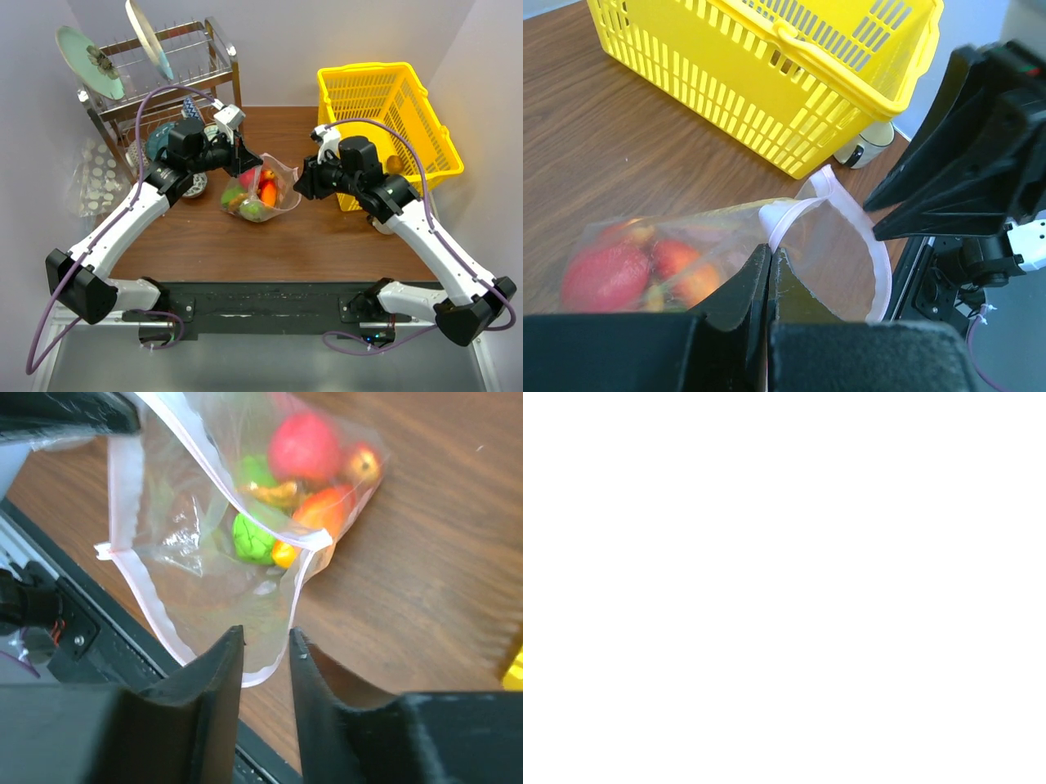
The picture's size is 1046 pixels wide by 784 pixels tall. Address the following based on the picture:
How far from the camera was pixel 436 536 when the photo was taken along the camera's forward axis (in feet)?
1.19

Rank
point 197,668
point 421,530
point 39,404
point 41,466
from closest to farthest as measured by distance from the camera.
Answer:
point 197,668 → point 39,404 → point 421,530 → point 41,466

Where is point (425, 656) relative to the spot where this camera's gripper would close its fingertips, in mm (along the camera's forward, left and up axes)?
(207, -177, -52)

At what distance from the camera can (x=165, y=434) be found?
14.7 centimetres

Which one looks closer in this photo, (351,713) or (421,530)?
(351,713)

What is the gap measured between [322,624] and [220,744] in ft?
1.07

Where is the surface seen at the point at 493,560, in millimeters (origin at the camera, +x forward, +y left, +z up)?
(343, -244, 35)

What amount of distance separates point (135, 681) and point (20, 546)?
345 mm

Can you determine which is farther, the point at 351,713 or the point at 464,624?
the point at 464,624

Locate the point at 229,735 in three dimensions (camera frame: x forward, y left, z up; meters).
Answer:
(0.093, 0.011, -0.041)

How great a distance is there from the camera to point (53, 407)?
0.13 metres

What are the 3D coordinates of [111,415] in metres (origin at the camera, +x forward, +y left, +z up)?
(0.126, 0.062, 0.070)

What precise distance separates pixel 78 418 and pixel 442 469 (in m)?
0.37

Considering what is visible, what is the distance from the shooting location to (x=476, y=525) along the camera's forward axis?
1.153ft

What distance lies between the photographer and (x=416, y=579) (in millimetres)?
366

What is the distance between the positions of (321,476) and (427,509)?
13.6 centimetres

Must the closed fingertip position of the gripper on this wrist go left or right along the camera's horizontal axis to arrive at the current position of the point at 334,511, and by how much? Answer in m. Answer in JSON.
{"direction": "right", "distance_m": 0.067}

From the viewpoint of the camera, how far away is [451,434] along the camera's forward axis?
1.208 feet

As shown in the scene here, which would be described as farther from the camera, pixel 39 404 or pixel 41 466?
pixel 41 466

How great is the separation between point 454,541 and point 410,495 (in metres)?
0.07

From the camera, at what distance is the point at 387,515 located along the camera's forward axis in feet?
1.25

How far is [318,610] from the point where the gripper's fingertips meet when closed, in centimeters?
25.6

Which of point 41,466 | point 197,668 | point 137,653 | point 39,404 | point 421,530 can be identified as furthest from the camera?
point 41,466

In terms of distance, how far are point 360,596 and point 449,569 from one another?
0.332ft

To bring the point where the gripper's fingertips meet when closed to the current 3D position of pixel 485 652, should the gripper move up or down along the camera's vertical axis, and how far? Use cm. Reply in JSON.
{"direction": "down", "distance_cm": 4.5}

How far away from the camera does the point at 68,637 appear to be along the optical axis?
0.51 m

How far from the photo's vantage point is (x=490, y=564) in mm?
344
